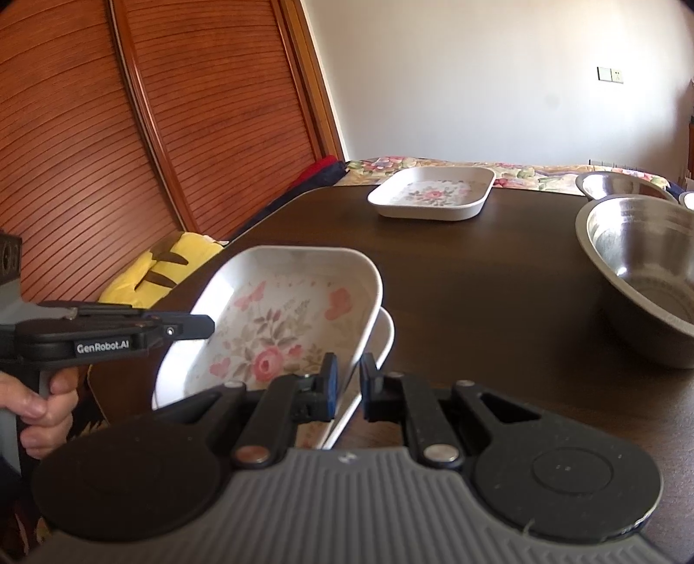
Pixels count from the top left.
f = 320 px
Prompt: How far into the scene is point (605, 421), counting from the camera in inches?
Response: It's 4.8in away.

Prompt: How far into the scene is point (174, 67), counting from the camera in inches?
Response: It's 27.6in away.

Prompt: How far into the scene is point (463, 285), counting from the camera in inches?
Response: It's 9.7in away.

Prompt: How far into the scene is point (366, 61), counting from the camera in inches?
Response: It's 71.9in away.

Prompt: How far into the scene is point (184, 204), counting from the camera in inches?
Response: It's 33.5in away.

